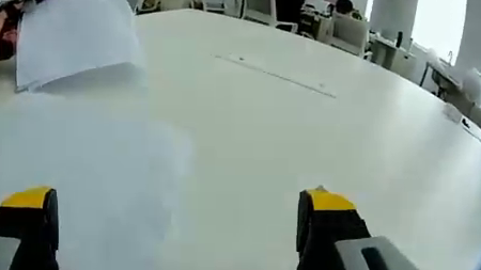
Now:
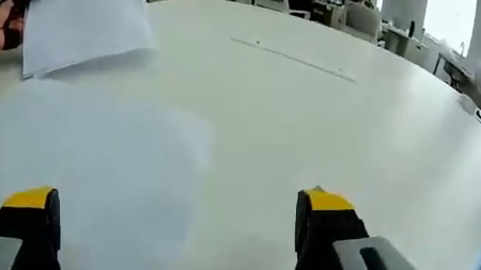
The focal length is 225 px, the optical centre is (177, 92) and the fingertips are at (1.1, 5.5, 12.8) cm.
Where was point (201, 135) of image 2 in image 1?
[183, 148]
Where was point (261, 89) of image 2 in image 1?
[242, 106]
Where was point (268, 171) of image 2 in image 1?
[249, 184]
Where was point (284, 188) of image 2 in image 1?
[265, 200]
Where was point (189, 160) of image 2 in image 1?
[173, 171]
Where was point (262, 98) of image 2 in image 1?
[243, 115]
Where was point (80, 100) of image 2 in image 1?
[73, 114]
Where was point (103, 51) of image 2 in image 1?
[92, 64]
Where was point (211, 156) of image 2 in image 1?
[193, 168]
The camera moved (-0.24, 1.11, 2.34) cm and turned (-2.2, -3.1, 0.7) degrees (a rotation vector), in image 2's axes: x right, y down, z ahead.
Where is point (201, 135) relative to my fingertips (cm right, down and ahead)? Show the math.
Same point in image 1: (183, 148)
Lens distortion: small
Without the rotation = (183, 148) rotated by (2.2, 3.1, -0.7) degrees = (196, 139)
Shift in x = 196 - 201 = -5 px, too small to triangulate
Depth: about 21.7 cm
Right of the camera = (x - centre x) * depth / focal length = (201 - 177) * 21.7 / 225 = 2.3 cm
Down from the camera = (y - centre y) * depth / focal length = (135 - 92) * 21.7 / 225 = 4.1 cm
From the fingertips = (right, down, depth) - fingertips = (2.3, 4.1, 21.7) - (1.1, 5.5, 12.8) = (1.2, -1.4, 8.9) cm
Would closing now pinch that exact spot? no
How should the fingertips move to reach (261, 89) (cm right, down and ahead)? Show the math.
Same point in image 1: (242, 106)
Lens distortion: small
Without the rotation = (242, 106) rotated by (2.2, 3.1, -0.7) degrees = (255, 97)
Shift in y = 97 - 89 = 8 px, too small to triangulate
Depth: about 29.7 cm
Right of the camera: about 11.6 cm
Down from the camera: about -0.5 cm
From the fingertips = (right, down, depth) - fingertips = (11.6, -0.5, 29.7) - (1.1, 5.5, 12.8) = (10.5, -6.0, 16.9) cm
Would closing now pinch that exact spot? no
